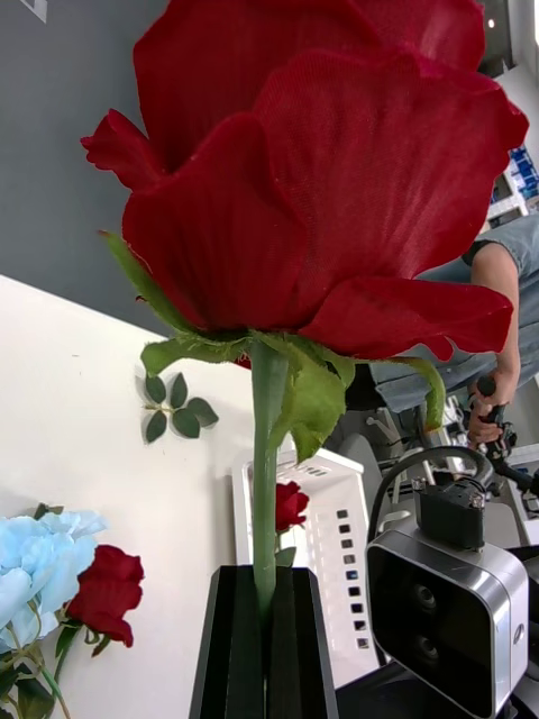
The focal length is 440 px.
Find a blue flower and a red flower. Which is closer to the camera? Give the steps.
Blue flower: pixel (36, 567), depth ≈ 29.8 cm
Red flower: pixel (289, 508), depth ≈ 63.6 cm
Depths: 29.8 < 63.6
Answer: blue flower
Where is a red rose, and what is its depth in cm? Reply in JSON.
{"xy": [112, 582], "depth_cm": 37.2}
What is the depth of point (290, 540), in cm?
72.9
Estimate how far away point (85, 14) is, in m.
2.101
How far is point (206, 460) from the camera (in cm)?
63.4
